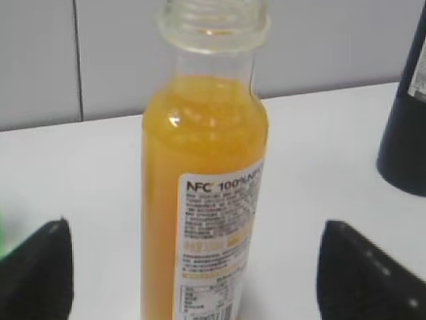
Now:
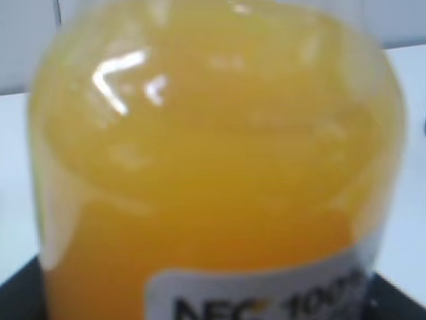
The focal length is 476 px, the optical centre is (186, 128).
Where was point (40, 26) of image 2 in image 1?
[60, 72]
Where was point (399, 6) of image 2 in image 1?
[363, 50]
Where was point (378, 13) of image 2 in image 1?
[346, 56]
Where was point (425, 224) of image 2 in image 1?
hidden
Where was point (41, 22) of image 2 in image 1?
[60, 69]
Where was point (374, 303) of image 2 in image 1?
on the gripper
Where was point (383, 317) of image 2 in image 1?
on the gripper
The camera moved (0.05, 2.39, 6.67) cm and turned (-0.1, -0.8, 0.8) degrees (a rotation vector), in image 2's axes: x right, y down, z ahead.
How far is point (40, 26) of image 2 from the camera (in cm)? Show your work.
Match in image 1: (60, 72)
Lens distortion: small
Without the rotation = (60, 72) rotated by (0.1, 0.8, -0.8) degrees = (66, 73)
Shift in y = 73 - 26 = 47 px
Pixels from centre = 73 - 128 = -55 px
Depth = (focal length · move down - pixels from centre · move ahead) / shift = (476 · 2.39 - (-55) · 6.67) / 47 = (1137.64 - (-366.85)) / 47 = 1504.49 / 47 = 32.0 cm
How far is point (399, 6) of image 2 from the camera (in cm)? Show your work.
Match in image 1: (363, 50)
Lens distortion: small
Without the rotation = (363, 50) rotated by (0.1, 0.8, -0.8) degrees = (370, 46)
Shift in y = 46 - 6 = 40 px
Pixels from centre = 46 - 128 = -82 px
Depth = (focal length · move down - pixels from centre · move ahead) / shift = (476 · 2.39 - (-82) · 6.67) / 40 = (1137.64 - (-546.94)) / 40 = 1684.58 / 40 = 42.1 cm
